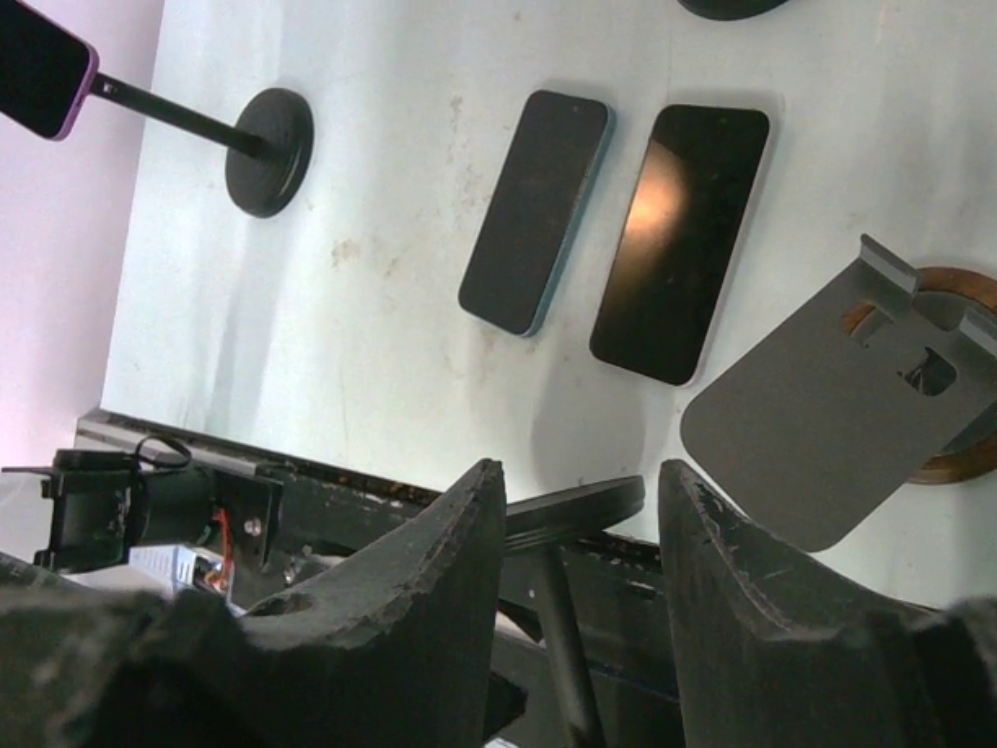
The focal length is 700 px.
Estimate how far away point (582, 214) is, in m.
0.417
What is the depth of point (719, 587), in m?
0.082
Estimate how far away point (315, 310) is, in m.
0.559
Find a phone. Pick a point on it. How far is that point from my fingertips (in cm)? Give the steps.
Where the fingertips would meet: pixel (579, 476), depth ≈ 14.9 cm
Phone: pixel (707, 139), depth ≈ 36.7 cm
Ahead = object depth - fingertip depth = 36.7 - 14.9 = 21.8 cm
Right of the fingertips ≈ 6.6 cm
Down from the fingertips ≈ -15.1 cm
Total distance = √(ahead² + right² + down²) = √(21.8² + 6.6² + (-15.1)²) = 27.3 cm
